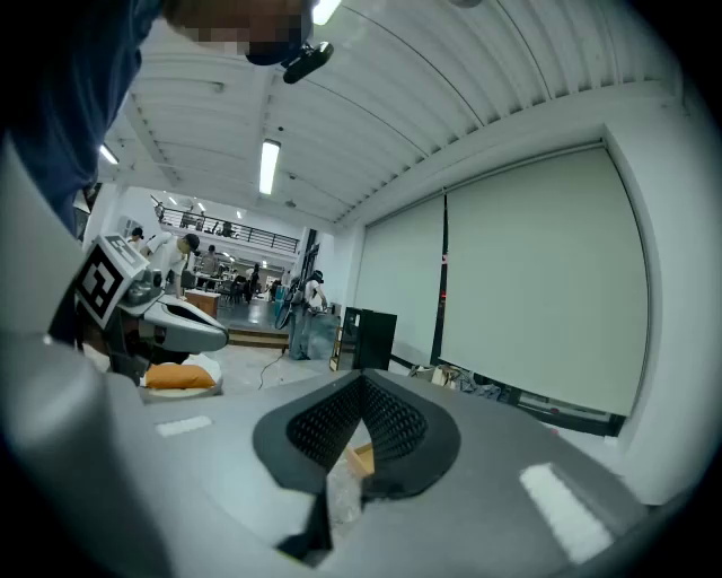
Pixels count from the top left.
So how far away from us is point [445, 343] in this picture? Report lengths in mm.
Close to 1541 mm.

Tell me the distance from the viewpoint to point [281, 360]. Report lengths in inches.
Approximately 88.9 in.

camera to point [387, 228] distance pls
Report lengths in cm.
I'd estimate 251.4 cm.

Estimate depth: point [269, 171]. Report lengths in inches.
The camera is 64.5 in from point [269, 171].

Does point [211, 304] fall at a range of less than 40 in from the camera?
No.

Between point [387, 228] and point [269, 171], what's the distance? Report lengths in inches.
Somewhere around 70.3 in.

